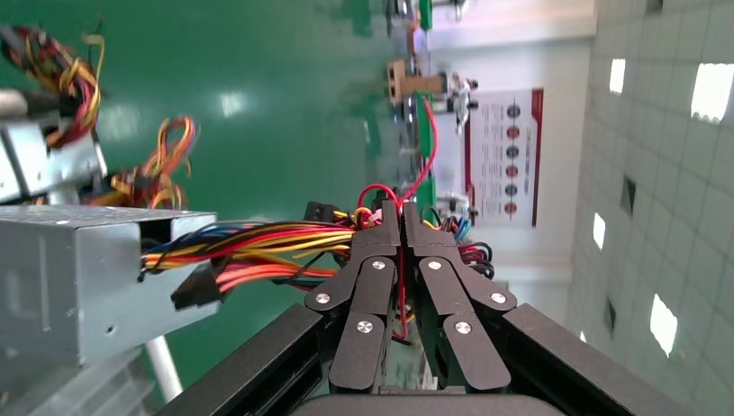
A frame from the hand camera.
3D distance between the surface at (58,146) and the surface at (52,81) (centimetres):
7.4
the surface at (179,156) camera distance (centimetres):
48.0
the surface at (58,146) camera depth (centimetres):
39.8
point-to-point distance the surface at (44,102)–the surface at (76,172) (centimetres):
7.3
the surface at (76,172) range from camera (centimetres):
41.7
